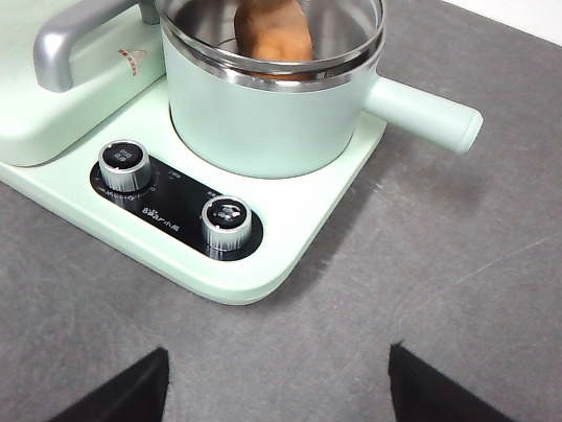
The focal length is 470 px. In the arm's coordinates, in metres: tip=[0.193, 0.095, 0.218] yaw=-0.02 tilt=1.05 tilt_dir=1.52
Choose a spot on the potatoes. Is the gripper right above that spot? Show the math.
Potatoes: pixel (275, 32)
Where the gripper would land: below the image
Gap right in the image ≈ -0.001 m
Gap up in the image ≈ 0.263 m
Image right, in the arm's axes = (cos(yaw), sin(yaw)) = (cos(-0.02), sin(-0.02)) = (1.000, -0.020)
Image up, in the arm's axes = (-sin(yaw), cos(yaw)) = (0.020, 1.000)
Move = gap right × image right + gap up × image up = -0.001 × (1.000, -0.020) + 0.263 × (0.020, 1.000) = (0.004, 0.263) m
Goal = tip + move = (0.193, 0.095) + (0.004, 0.263) = (0.197, 0.358) m
Distance to move = √(0.004² + 0.263²) = 0.263 m
Lined up (within 0.02 m)? 0.263 ≥ 0.02, so no
